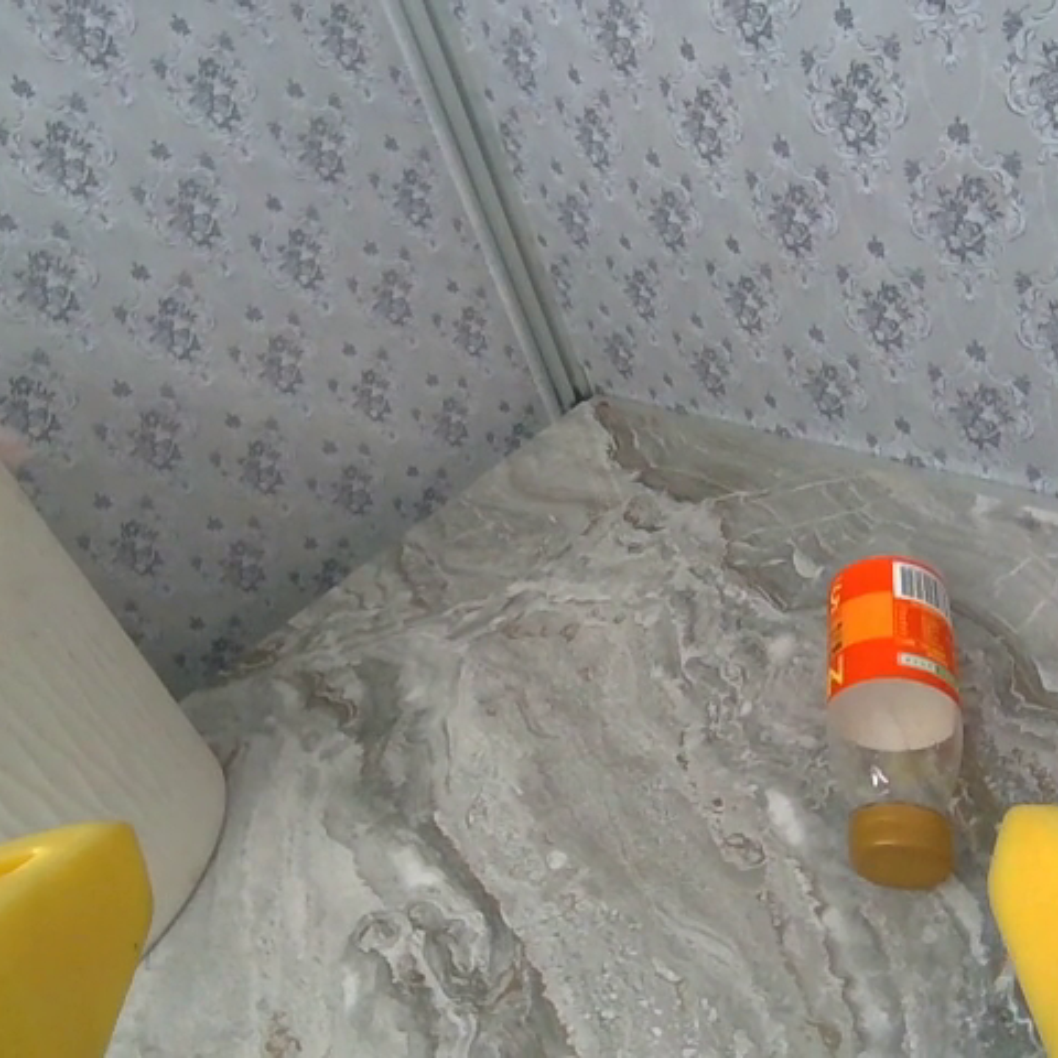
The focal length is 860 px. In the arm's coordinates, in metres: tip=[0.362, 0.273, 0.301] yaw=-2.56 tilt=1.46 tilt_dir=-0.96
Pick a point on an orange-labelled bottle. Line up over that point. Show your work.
Orange-labelled bottle: at (895, 717)
Where the gripper would land: below the picture
Error right in the picture ~ 0.077 m
Error up in the picture ~ 0.212 m
Picture right, in the arm's axes = (cos(yaw), sin(yaw)) = (cos(-2.56), sin(-2.56)) = (-0.836, -0.549)
Picture up, in the arm's axes = (-sin(yaw), cos(yaw)) = (0.549, -0.836)
Move = error right * picture right + error up * picture up = 0.077 * (-0.836, -0.549) + 0.212 * (0.549, -0.836) = (0.052, -0.220) m
Target = tip + move = (0.362, 0.273) + (0.052, -0.220) = (0.414, 0.053) m
Length of the move = sqrt(0.052**2 + (-0.220)**2) = 0.226 m
Lined up to begin with (within 0.02 m)? 0.226 >= 0.02, so no
